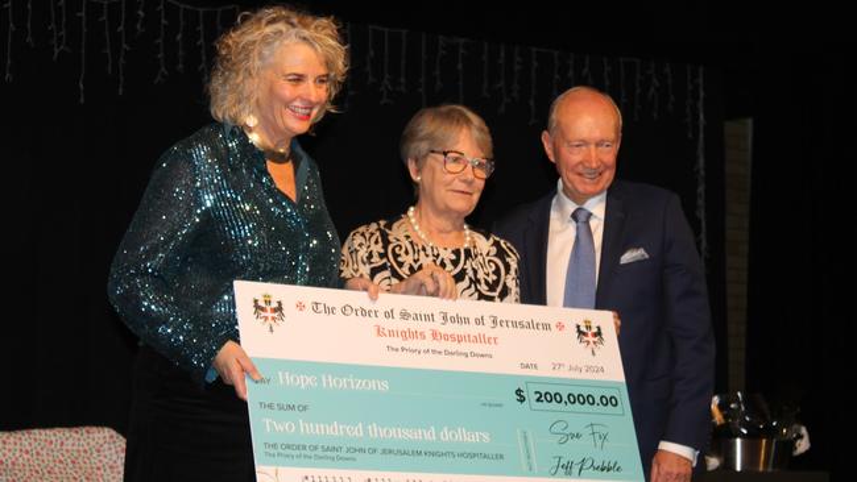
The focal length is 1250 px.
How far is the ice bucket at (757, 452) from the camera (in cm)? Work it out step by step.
Edges: (719, 454), (792, 455)
Real size ≈ 31.5 cm
Apparent size = √((792 − 719)² + (455 − 454)²) = 73 px
Depth = focal length × real size ÷ apparent size = 1250 × 31.5 ÷ 73 = 539.4 cm
